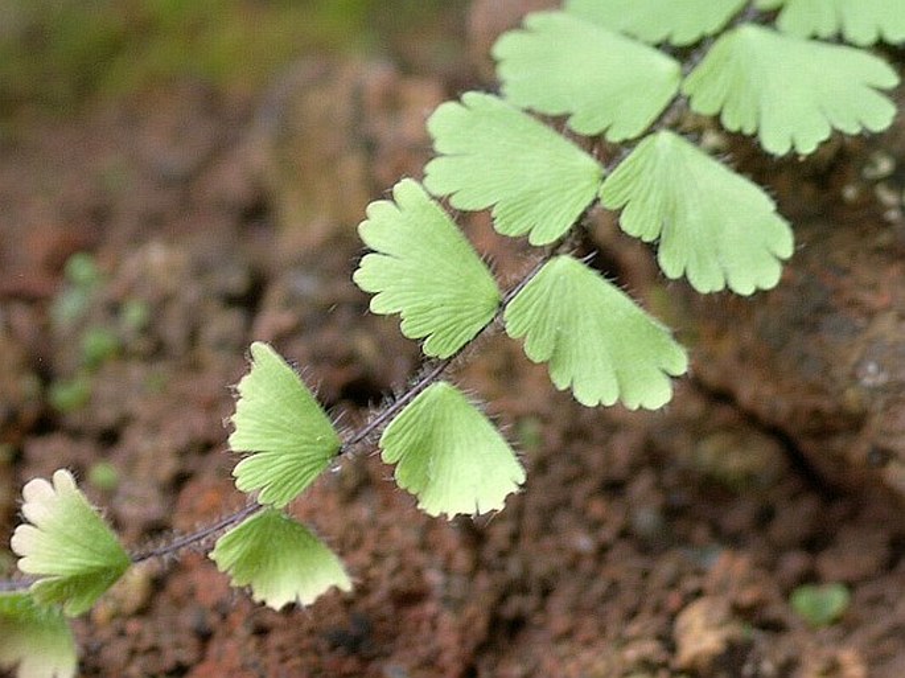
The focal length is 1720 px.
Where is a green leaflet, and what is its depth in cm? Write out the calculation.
Pixel: (790, 89)
Opposite edges: (687, 78), (891, 102)
Size in pixels = √((891 − 687)² + (102 − 78)²) = 205 px
True size ≈ 1.4 cm
Depth = focal length × true size ÷ size in pixels = 1720 × 1.4 ÷ 205 = 11.7 cm
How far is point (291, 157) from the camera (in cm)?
15.4
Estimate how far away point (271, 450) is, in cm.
10.5
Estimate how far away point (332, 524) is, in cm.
11.9
